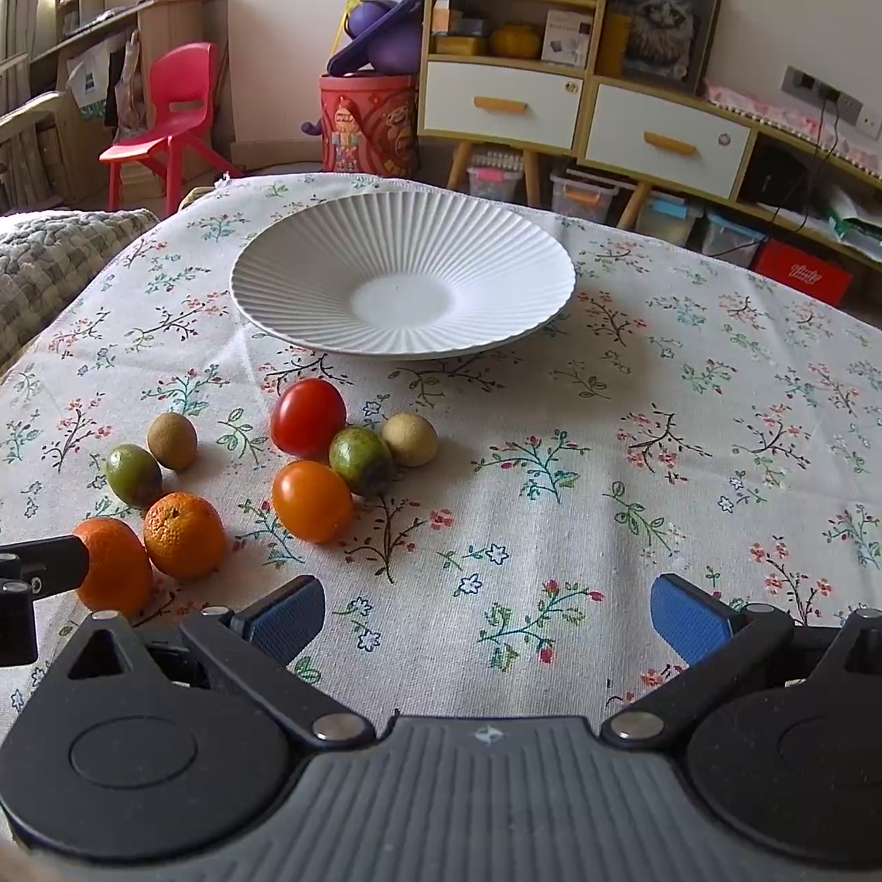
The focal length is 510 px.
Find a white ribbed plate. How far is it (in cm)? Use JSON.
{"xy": [404, 285], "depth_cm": 32.1}
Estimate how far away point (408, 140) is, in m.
1.11
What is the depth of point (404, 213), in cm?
34.2
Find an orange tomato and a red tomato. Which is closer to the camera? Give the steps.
Orange tomato: at (312, 501), depth ≈ 19.1 cm
Red tomato: at (307, 416), depth ≈ 21.4 cm
Comparison: 19.1 < 21.4
Answer: orange tomato
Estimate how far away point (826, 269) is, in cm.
104.6
